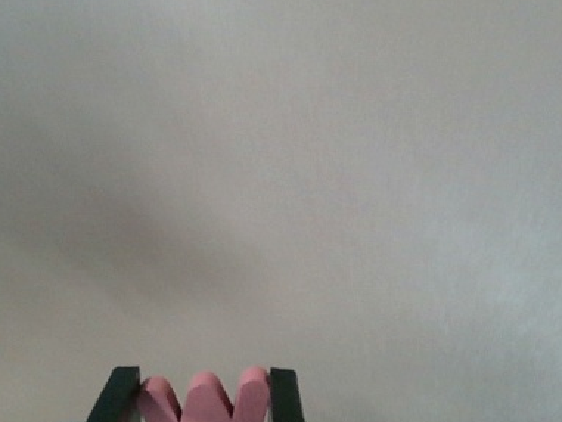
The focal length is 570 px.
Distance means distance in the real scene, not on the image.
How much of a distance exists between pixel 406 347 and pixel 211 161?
113mm

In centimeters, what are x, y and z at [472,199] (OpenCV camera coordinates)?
(7.8, -0.5, 23.9)

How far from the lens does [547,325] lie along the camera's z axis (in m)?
0.245

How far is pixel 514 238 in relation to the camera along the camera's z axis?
0.241 meters

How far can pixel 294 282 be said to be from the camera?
0.242 m

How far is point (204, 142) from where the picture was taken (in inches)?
9.26

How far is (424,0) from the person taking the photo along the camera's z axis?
229 mm

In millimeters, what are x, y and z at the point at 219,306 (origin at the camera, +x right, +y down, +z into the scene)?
(-27, 41, 243)

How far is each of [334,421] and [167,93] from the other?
156mm

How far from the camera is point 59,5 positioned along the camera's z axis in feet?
0.747

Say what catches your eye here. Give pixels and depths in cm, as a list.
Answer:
- red m-like lowercase letter (213, 421): 14.9 cm

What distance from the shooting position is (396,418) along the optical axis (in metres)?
0.250

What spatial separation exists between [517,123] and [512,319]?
0.265ft

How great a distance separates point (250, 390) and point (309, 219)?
101 millimetres

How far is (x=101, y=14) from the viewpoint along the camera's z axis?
0.228m
